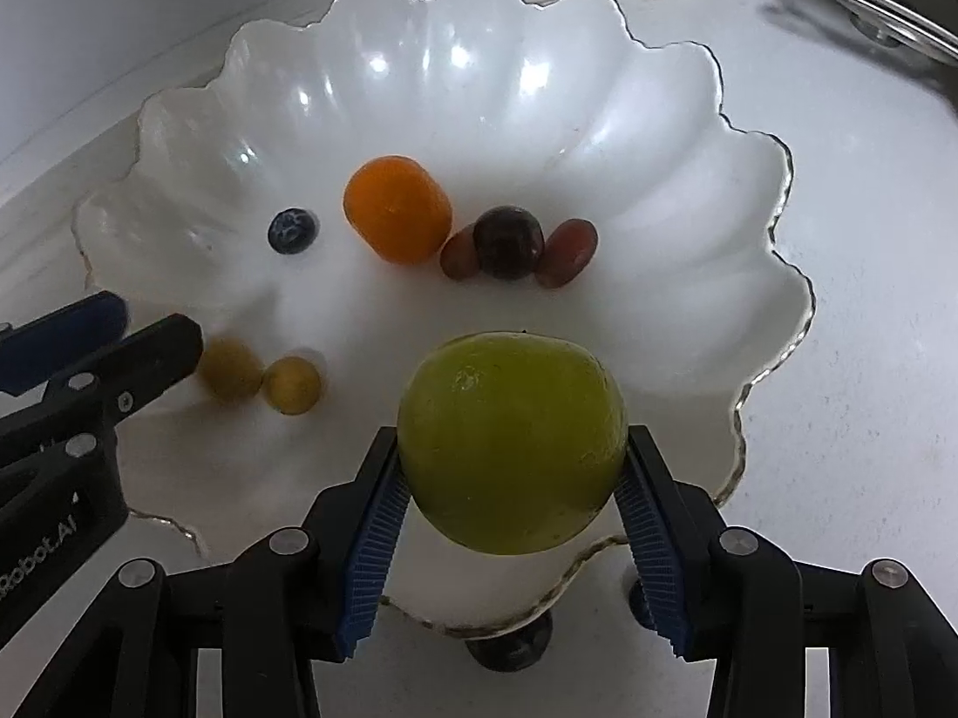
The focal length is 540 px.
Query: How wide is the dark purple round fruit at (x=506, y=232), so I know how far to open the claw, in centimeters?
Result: Around 2.6 centimeters across.
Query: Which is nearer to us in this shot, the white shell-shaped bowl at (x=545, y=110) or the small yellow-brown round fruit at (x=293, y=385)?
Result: Should be the small yellow-brown round fruit.
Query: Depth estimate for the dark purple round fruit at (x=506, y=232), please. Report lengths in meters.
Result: Roughly 0.200 meters.
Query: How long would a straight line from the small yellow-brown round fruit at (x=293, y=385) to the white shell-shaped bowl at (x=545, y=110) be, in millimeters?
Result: Around 172 millimeters.
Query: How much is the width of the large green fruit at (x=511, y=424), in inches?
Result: That'd be about 1.7 inches.
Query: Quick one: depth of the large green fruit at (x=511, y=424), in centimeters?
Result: Approximately 9.1 centimeters.
